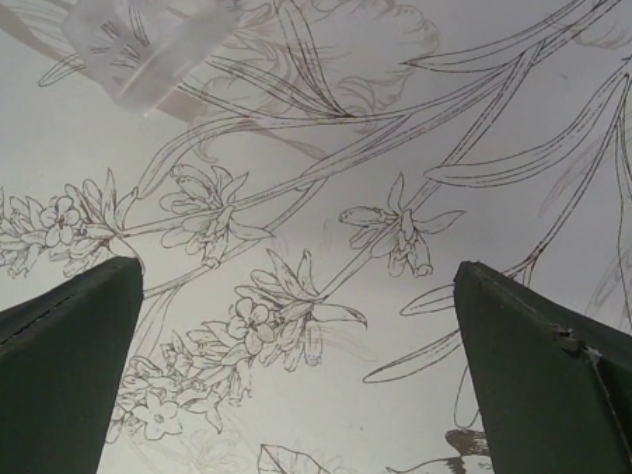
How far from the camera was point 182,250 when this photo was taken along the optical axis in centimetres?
23.2

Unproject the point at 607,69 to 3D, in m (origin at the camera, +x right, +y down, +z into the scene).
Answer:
(0.106, -0.061, 0.197)

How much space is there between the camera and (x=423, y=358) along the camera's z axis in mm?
209

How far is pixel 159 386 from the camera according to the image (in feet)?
0.765

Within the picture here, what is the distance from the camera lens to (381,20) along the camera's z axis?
0.708 feet

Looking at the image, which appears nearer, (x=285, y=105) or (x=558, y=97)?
(x=558, y=97)

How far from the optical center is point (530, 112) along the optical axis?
7.97 inches

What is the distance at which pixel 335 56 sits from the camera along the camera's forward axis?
0.720 ft

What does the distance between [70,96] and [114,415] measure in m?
0.144

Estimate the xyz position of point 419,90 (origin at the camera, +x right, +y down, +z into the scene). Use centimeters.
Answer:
(4.0, -5.7, 21.2)

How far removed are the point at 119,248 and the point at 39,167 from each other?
0.057 metres

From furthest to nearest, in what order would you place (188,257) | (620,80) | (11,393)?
1. (188,257)
2. (620,80)
3. (11,393)

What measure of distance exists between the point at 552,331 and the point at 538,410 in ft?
0.051

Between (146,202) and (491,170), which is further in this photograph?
(146,202)

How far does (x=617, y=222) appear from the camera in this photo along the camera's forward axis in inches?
7.68

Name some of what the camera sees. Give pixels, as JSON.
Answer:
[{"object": "clear plastic cover", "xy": [140, 35]}]

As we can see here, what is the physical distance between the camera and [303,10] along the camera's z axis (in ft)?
0.732

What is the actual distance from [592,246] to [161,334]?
0.171 metres
